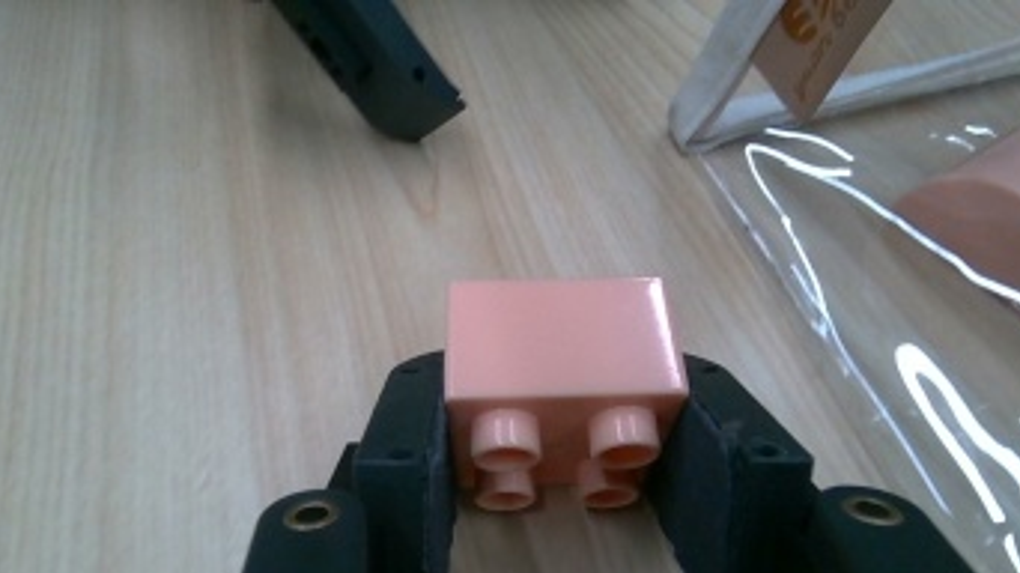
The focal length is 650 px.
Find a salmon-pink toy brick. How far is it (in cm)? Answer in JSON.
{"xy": [565, 368], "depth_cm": 8.1}
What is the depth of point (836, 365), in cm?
12.1
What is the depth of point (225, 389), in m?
0.120
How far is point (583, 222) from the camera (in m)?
0.142
